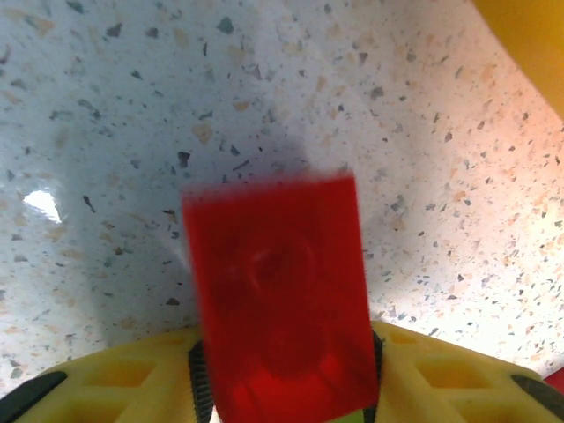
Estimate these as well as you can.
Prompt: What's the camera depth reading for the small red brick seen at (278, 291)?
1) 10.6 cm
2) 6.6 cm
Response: 2

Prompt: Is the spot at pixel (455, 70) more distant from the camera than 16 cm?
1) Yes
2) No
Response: 2

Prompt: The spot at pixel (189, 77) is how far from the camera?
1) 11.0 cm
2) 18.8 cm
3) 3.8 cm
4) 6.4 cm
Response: 4

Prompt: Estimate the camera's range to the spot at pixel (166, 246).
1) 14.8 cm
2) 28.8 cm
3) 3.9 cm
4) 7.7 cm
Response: 4

